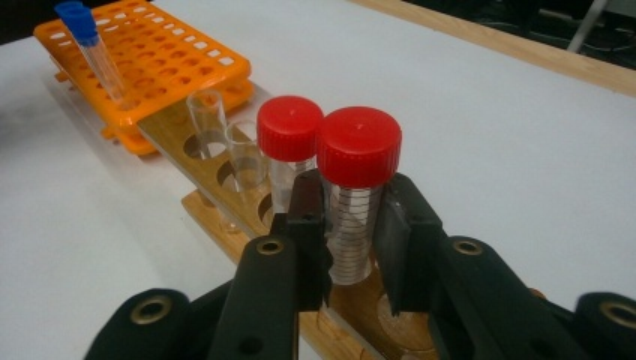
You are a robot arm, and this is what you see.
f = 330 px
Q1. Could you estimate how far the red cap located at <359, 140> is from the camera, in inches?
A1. 2.6 inches

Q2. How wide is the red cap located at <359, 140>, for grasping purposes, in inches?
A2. 0.7 inches

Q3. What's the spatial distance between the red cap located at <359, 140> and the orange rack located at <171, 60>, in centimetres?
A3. 28.8 centimetres

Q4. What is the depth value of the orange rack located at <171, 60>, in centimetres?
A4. 29.5 centimetres

